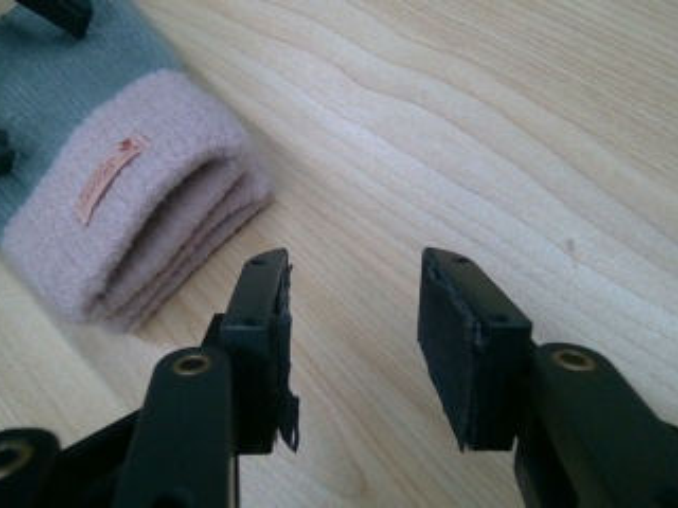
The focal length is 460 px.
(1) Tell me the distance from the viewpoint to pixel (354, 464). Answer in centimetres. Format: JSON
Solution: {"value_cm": 14}
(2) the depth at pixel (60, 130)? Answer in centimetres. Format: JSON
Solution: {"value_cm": 17}
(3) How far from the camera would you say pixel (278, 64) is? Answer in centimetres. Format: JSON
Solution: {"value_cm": 19}
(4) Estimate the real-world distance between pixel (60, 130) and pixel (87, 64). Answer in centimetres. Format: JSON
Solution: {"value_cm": 3}
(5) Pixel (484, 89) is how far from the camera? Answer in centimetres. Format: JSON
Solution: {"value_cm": 17}
